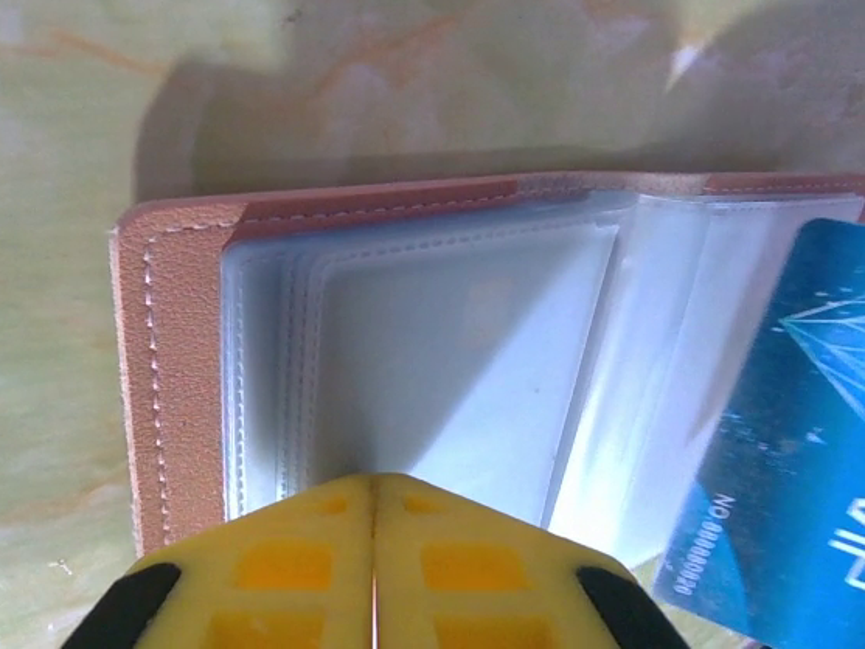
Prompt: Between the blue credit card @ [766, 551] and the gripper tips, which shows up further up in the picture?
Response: the gripper tips

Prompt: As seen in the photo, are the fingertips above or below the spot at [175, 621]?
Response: above

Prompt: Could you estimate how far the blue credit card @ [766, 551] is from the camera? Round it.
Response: 11 cm

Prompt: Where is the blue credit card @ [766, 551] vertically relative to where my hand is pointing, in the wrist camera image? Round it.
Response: 3 cm down

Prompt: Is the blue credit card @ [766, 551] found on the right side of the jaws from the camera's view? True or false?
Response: true

